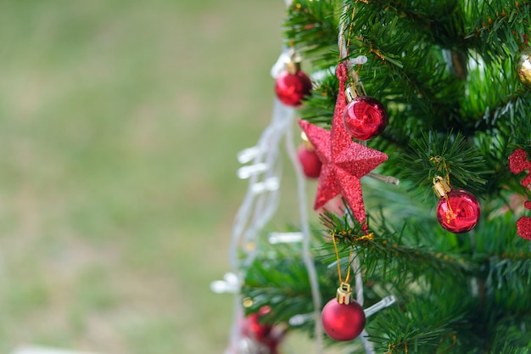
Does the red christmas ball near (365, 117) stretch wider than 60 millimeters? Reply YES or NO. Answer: NO.
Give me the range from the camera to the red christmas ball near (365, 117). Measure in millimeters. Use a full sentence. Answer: The depth of the red christmas ball near (365, 117) is 724 millimeters.
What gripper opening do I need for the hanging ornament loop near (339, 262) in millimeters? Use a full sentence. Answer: A grasp on the hanging ornament loop near (339, 262) requires a jaw opening of about 11 millimeters.
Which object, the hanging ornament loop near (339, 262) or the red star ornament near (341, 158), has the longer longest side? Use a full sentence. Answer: If the hanging ornament loop near (339, 262) and the red star ornament near (341, 158) were placed side by side, the bigger would be the red star ornament.
